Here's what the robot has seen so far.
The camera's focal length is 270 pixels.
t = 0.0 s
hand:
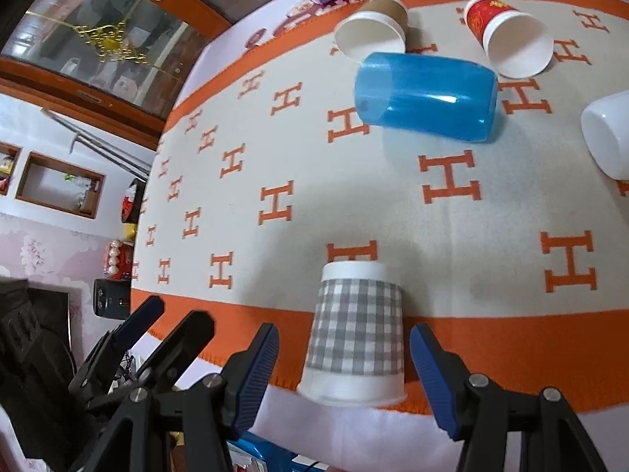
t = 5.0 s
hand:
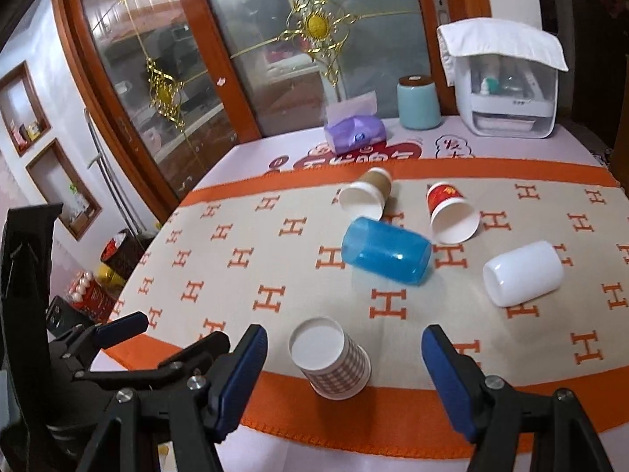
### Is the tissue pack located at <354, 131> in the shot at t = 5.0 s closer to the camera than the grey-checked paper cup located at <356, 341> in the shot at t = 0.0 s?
no

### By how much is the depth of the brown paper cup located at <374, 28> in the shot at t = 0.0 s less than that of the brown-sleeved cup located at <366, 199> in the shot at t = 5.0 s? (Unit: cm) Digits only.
22.0

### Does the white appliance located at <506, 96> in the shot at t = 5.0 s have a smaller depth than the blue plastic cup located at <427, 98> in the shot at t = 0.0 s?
no

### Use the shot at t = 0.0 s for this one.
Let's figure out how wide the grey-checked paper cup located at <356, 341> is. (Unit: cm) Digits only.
5.8

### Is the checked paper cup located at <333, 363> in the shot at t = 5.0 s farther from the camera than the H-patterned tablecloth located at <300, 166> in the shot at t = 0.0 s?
no

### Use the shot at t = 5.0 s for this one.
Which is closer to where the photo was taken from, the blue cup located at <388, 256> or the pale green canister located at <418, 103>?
blue cup

